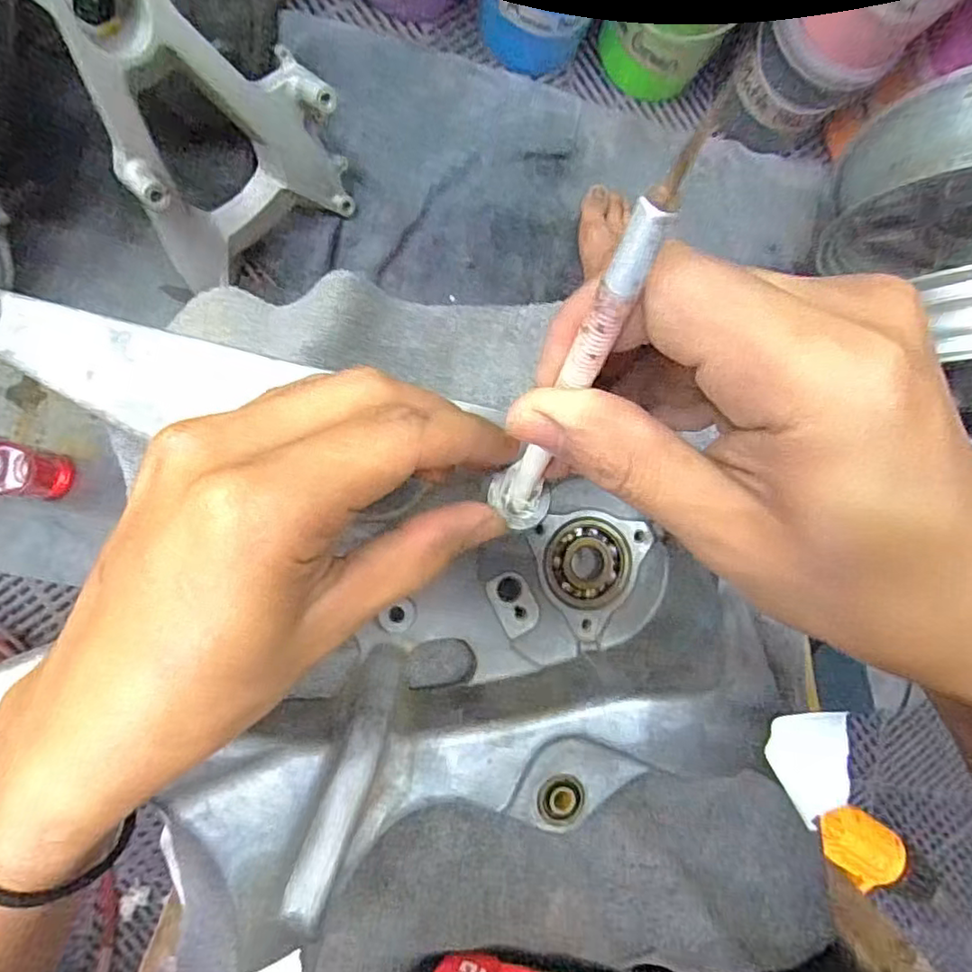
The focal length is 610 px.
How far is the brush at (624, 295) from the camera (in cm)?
14.4
